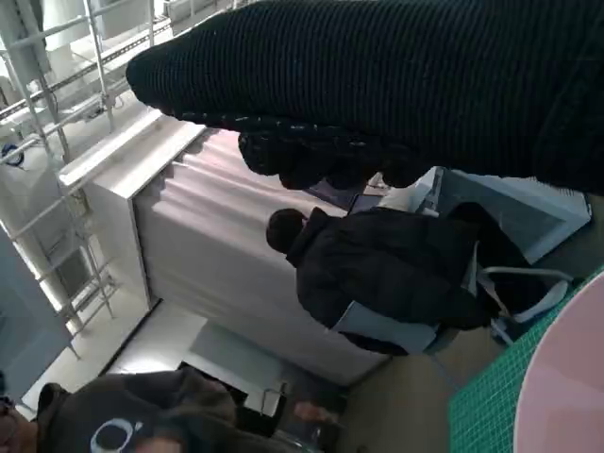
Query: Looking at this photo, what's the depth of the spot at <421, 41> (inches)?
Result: Close to 2.5 inches.
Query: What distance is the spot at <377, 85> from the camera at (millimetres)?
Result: Close to 66 millimetres.
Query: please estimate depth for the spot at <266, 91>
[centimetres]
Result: I'd estimate 7.4 centimetres.
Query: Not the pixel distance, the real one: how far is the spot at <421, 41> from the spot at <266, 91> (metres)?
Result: Close to 0.029 metres.
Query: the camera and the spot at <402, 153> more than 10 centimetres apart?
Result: no
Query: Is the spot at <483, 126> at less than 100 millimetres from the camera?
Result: yes
